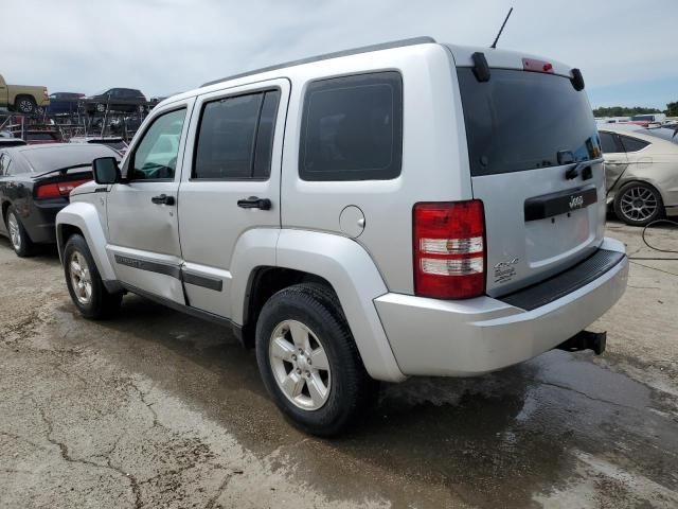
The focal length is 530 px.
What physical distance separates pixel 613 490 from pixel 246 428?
1843mm

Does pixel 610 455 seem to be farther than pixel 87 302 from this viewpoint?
No

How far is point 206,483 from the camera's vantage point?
2508 mm

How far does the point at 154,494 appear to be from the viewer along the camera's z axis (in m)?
2.44

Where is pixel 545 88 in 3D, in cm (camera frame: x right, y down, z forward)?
(106, -85, 272)

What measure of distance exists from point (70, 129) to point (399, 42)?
24.4m

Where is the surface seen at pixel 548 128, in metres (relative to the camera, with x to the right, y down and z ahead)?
(1.05, -0.63, 2.65)

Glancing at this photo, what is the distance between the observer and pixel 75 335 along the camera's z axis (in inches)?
176

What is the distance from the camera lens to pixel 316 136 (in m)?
2.65

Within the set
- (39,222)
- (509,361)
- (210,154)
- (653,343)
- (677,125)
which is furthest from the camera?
(677,125)

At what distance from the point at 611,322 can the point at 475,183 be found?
282 centimetres

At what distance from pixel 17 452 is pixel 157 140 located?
2.16 meters

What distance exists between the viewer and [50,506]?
239 centimetres

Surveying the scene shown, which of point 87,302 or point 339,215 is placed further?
point 87,302

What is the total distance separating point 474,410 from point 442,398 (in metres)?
0.22

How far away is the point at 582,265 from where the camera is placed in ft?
9.45

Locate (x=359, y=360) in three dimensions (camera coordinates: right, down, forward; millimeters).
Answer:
(99, 504, 2533)

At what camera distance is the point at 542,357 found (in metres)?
3.75

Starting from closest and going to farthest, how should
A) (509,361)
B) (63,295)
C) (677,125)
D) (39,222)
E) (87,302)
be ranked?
1. (509,361)
2. (87,302)
3. (63,295)
4. (39,222)
5. (677,125)

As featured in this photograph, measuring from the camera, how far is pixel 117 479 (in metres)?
2.55

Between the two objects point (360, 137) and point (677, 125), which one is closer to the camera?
point (360, 137)

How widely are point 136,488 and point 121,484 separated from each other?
88mm

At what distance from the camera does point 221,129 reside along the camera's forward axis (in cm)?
323
